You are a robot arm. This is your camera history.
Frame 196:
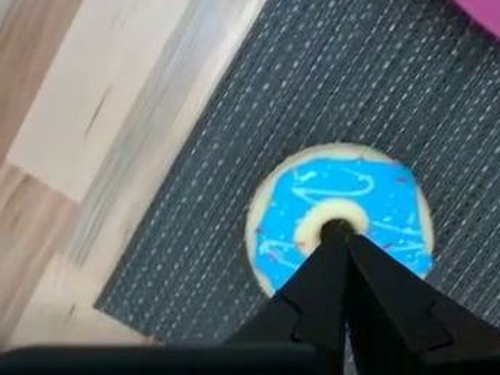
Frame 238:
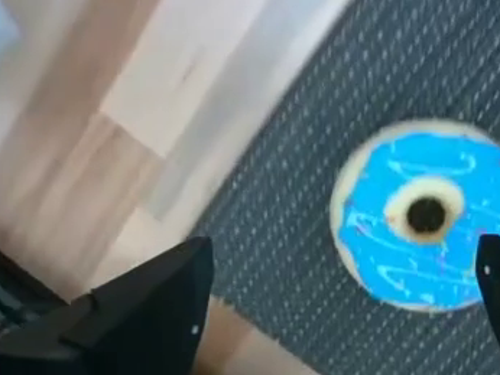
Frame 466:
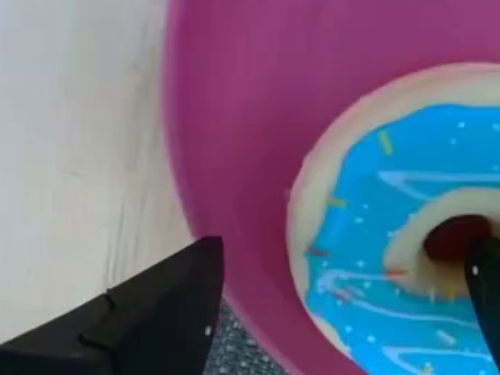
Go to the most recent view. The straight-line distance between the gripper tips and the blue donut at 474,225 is 30 mm.
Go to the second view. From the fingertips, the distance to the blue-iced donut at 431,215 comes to 92 mm.
